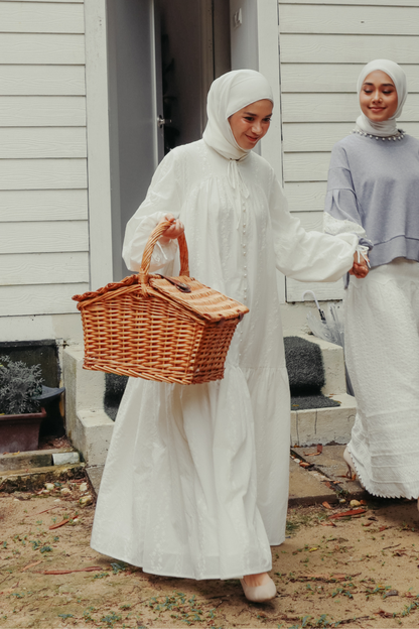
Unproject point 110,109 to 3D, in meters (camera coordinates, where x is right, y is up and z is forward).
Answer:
(-0.71, 1.47, 5.02)

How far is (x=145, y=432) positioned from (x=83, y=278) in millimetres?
2446

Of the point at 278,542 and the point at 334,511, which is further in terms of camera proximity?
the point at 334,511

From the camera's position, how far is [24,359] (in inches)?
193

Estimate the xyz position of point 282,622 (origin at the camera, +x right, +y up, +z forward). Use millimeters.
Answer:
(247, -1042, 2375)

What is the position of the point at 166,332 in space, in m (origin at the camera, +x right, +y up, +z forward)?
(-0.14, -0.06, 2.33)

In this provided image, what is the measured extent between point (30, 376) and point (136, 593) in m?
2.18

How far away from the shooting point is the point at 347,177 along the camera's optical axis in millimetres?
3398

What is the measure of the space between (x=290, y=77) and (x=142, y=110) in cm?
117

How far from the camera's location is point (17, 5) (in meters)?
4.90

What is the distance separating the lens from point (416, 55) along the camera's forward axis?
5430 mm

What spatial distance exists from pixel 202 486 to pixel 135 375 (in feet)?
1.67

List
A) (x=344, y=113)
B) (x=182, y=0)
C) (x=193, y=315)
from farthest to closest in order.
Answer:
(x=182, y=0) → (x=344, y=113) → (x=193, y=315)

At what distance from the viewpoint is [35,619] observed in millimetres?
2406

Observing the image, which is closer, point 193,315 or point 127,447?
point 193,315

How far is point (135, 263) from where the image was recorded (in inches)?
106

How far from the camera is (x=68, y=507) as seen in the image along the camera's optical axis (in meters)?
3.69

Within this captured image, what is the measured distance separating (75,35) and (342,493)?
3578mm

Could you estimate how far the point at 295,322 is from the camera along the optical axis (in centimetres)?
531

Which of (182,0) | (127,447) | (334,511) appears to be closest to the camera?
(127,447)

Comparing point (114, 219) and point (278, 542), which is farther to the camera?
point (114, 219)

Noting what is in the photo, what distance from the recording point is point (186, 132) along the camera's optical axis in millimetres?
7586

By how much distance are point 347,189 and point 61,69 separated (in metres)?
2.57
